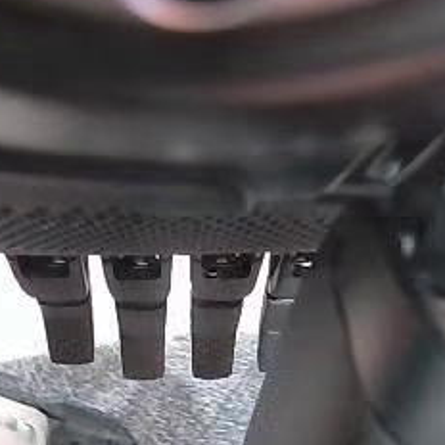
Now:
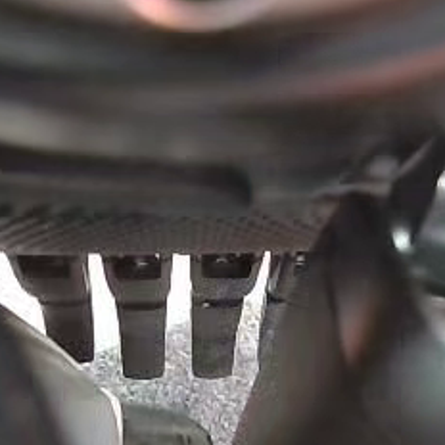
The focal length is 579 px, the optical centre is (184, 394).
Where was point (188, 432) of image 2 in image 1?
[117, 438]
